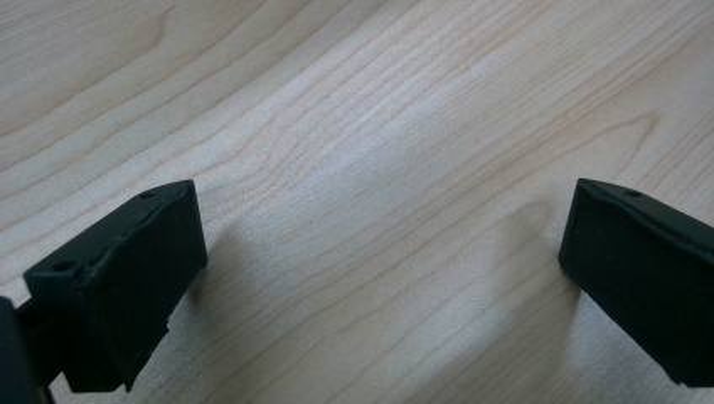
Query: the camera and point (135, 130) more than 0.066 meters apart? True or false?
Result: true
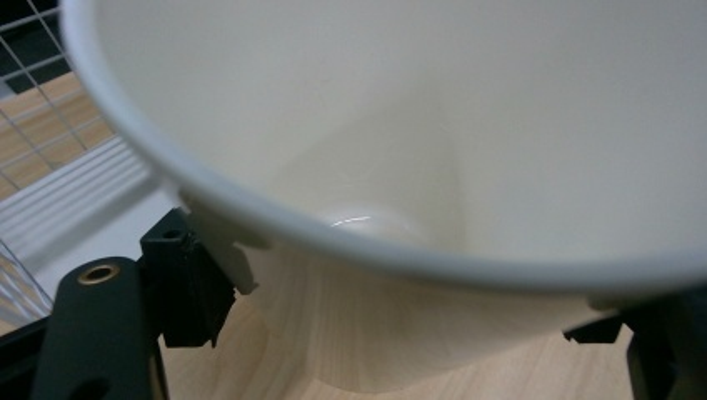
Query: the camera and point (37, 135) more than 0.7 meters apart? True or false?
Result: false
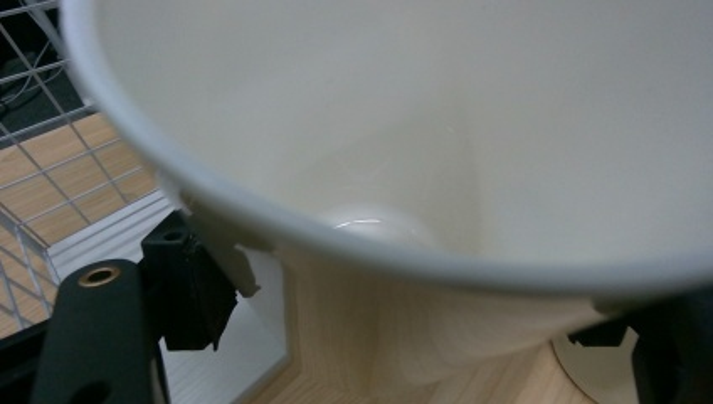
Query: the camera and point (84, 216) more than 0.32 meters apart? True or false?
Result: false
